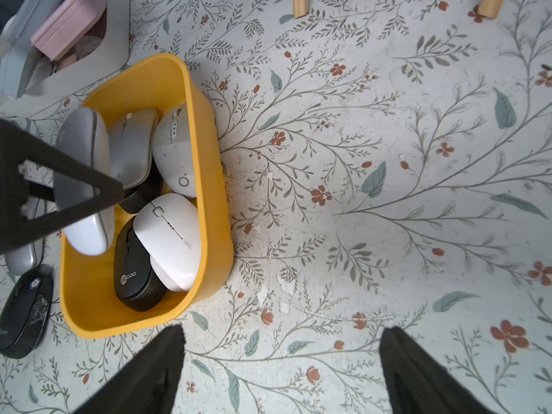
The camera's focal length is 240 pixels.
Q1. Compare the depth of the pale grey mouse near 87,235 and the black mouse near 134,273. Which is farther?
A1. It's the black mouse.

